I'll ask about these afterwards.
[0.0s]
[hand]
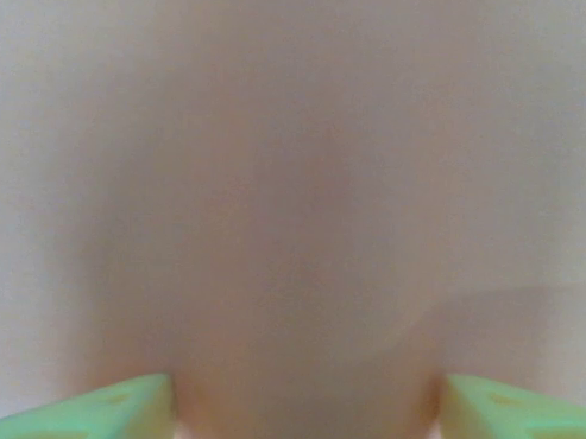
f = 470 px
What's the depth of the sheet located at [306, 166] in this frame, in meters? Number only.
0.083
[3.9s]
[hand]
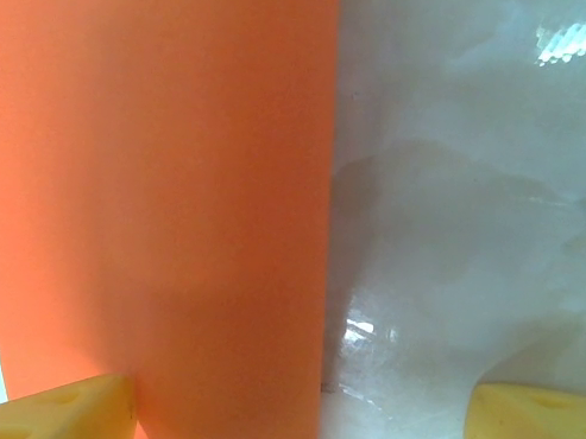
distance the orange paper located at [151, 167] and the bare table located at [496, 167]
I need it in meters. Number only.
0.055
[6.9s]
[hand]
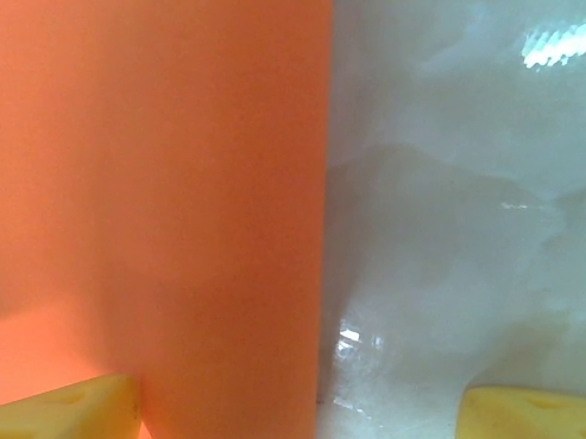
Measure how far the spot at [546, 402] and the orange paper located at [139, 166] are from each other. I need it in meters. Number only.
0.078
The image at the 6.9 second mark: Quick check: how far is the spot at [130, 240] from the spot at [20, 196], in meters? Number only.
0.024
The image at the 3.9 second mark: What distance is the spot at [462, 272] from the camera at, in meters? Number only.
0.077
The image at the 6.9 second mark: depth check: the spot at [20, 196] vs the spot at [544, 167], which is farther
spot at [20, 196]
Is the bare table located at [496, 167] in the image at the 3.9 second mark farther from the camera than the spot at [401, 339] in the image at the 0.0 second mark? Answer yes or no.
no
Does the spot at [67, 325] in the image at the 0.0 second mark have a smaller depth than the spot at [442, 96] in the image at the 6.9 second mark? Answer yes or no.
no
